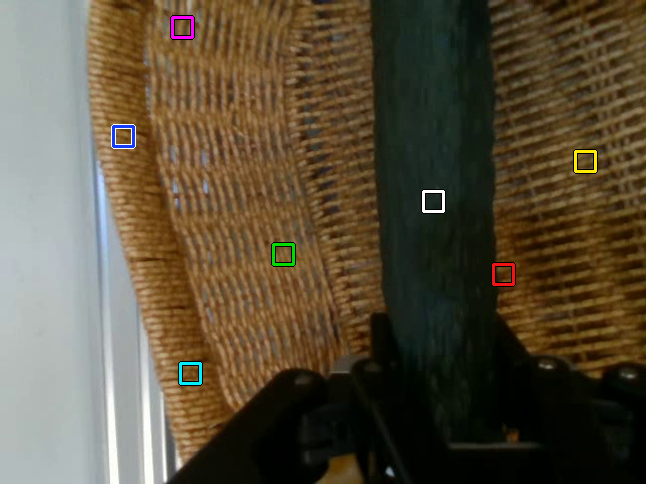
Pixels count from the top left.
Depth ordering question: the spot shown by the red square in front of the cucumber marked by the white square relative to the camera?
No

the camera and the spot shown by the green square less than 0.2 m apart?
No

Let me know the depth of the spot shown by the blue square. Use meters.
0.230

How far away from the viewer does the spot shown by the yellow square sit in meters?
0.216

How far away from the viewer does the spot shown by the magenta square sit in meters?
0.244

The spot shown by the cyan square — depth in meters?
0.229

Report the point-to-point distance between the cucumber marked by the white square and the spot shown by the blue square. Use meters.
0.137

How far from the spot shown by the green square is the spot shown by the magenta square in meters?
0.099

